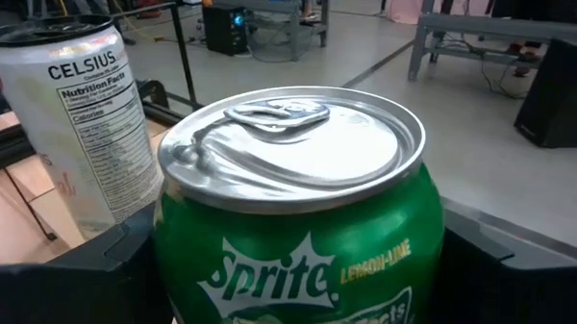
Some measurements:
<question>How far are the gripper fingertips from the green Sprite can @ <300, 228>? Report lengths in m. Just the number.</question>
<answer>0.060</answer>
